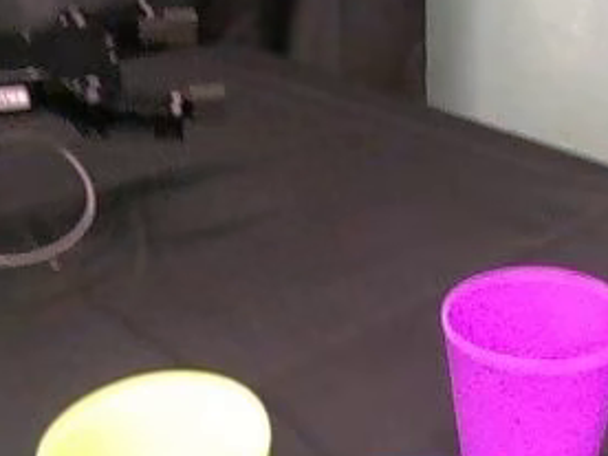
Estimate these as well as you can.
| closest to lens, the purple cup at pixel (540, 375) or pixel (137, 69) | purple cup at pixel (540, 375) |
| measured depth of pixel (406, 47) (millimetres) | 977 |
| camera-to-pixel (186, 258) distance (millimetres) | 524 |
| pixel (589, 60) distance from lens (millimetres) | 928 |
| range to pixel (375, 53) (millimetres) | 1008 |
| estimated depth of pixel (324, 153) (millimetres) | 669 |
